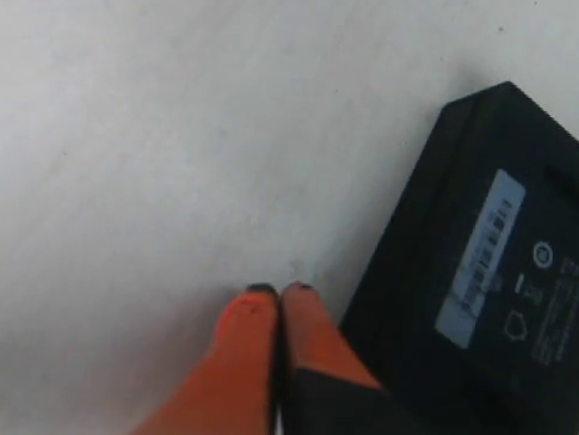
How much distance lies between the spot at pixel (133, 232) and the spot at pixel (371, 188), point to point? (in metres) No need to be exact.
0.06 m

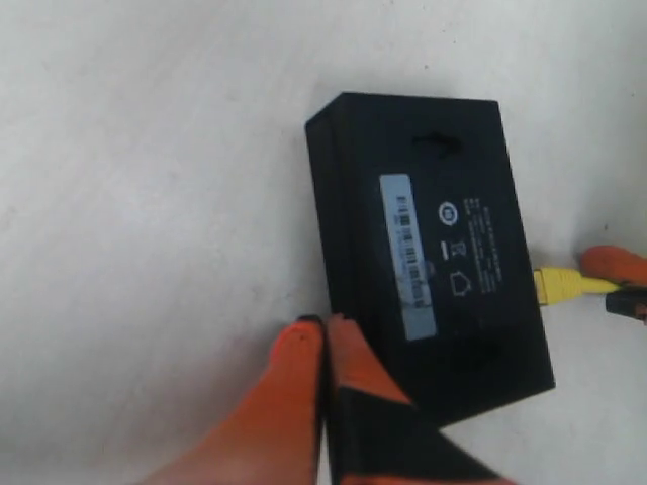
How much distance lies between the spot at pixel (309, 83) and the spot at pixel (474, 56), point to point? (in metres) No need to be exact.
0.07 m

